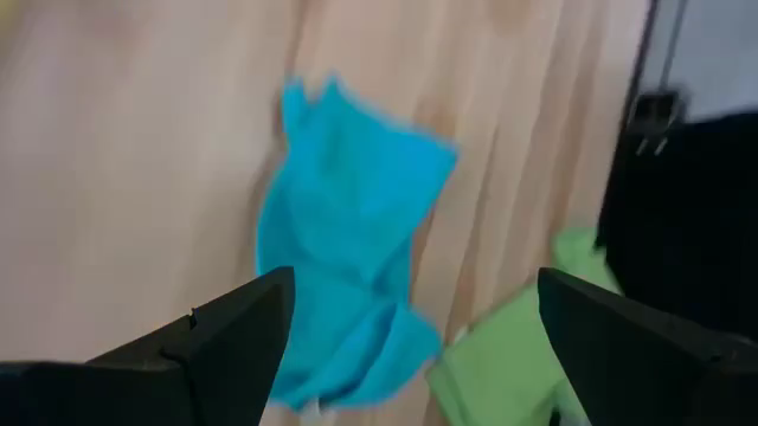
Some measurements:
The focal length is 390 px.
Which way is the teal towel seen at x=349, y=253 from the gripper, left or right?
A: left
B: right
A: left

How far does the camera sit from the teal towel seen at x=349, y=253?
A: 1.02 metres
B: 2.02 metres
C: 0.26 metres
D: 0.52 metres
C: 0.26 metres

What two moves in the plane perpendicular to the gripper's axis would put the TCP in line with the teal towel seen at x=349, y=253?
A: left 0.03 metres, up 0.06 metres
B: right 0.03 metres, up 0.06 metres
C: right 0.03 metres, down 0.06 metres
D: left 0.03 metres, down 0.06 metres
D: left 0.03 metres, down 0.06 metres

